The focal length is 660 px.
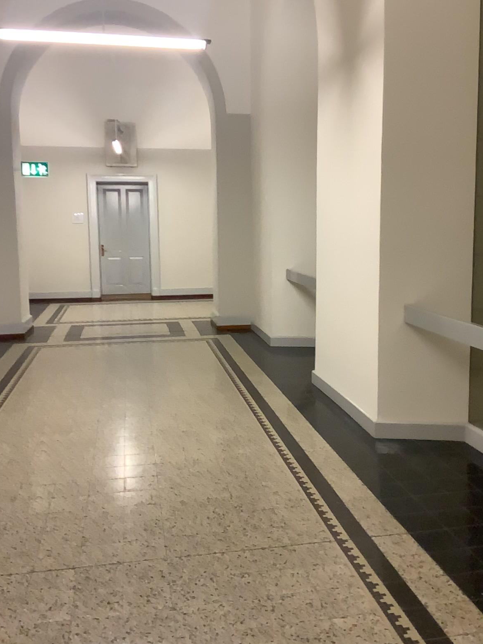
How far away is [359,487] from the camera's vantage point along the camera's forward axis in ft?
12.6

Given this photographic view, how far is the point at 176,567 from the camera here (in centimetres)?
301

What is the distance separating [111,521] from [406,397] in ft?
7.50

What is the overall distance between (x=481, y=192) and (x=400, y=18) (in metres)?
1.31

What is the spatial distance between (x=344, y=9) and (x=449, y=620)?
4183mm

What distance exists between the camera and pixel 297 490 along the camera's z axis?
12.6 feet

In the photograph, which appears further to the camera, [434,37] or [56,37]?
[56,37]

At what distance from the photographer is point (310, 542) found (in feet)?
10.6

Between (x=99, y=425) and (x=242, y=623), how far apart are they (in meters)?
2.65

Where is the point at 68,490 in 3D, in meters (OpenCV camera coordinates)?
(-0.99, 0.97, 3.86)

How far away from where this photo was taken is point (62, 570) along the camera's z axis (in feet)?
9.83

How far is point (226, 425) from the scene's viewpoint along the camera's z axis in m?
4.99

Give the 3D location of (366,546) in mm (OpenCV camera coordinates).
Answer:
(592, 1062, 3170)

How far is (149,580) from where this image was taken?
9.54 feet

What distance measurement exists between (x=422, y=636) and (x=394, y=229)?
9.02ft

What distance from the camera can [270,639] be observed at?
251 cm

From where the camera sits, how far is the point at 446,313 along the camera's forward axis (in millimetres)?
4482

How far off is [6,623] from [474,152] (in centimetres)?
390

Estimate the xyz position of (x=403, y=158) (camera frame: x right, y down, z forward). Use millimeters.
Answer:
(1106, -1117, 4427)
